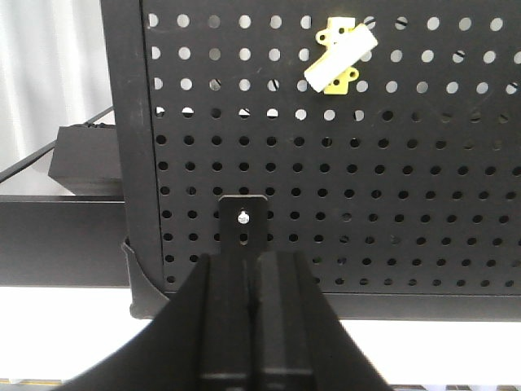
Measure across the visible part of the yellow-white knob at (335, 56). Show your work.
Physical size ≈ 3.8 cm
Edge pixels: (316, 90), (354, 26)
Size in pixels = √((354 − 316)² + (90 − 26)²) = 74 px
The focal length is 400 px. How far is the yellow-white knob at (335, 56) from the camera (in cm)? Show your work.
Distance from the camera = focal length × physical size ÷ size in pixels = 400 × 3.8 ÷ 74 = 20.5 cm
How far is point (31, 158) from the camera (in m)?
0.369
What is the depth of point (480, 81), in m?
0.215
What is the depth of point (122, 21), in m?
0.207
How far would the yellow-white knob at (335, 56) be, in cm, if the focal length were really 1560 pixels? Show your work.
Distance from the camera = focal length × physical size ÷ size in pixels = 1560 × 3.8 ÷ 74 = 80.1 cm
